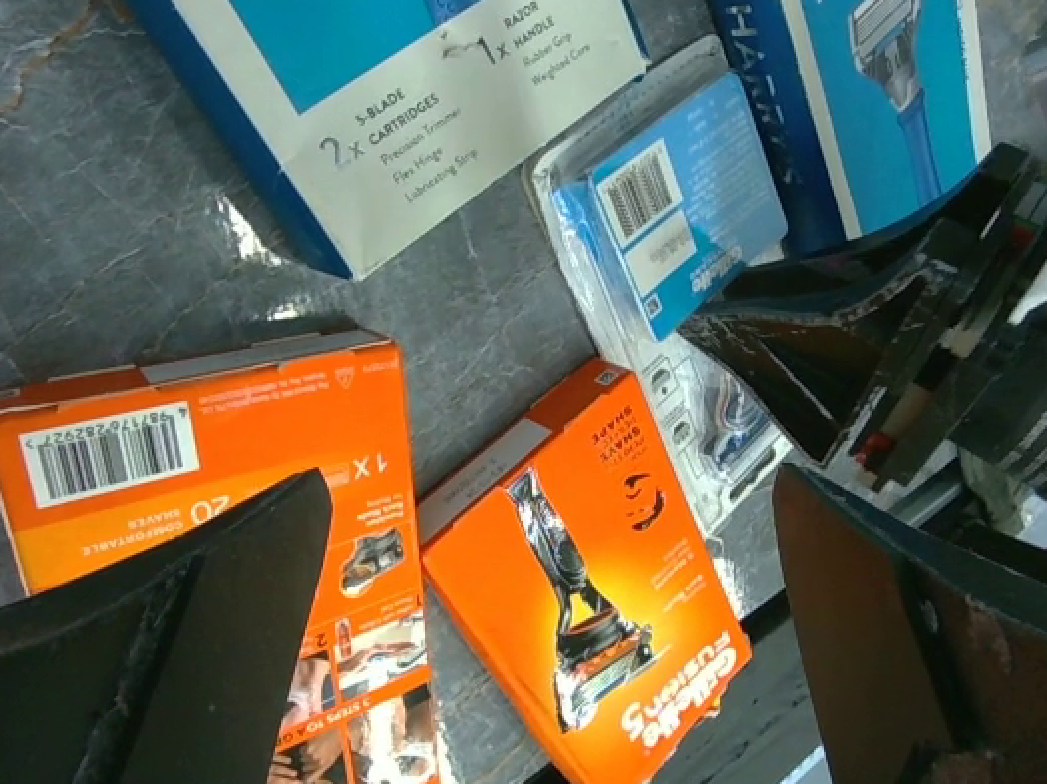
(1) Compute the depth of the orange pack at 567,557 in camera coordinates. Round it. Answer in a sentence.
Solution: It's 28cm away.
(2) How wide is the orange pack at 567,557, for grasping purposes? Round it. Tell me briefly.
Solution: 10cm or so.
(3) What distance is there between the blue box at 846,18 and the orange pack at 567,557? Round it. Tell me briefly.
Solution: Close to 22cm.
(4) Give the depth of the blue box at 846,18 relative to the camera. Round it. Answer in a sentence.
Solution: I'd say 29cm.
